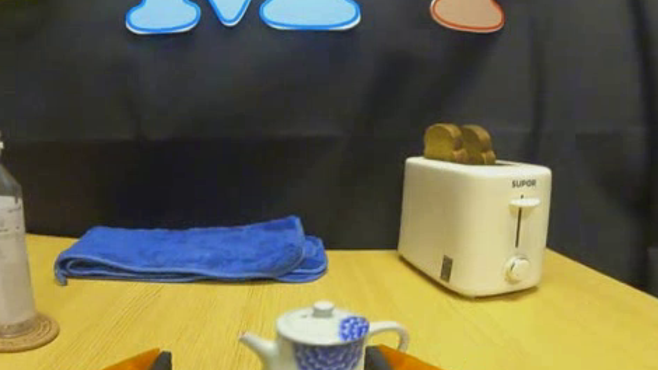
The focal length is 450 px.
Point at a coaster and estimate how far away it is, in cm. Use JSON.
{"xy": [11, 334], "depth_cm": 32.5}
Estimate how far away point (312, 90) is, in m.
0.653
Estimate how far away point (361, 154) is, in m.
0.667
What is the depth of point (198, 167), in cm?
66.3
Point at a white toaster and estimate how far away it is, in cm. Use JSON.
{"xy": [475, 223], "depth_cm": 44.3}
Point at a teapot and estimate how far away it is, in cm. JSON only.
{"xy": [318, 363], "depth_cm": 24.4}
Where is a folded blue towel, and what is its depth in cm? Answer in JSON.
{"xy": [193, 251], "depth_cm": 56.0}
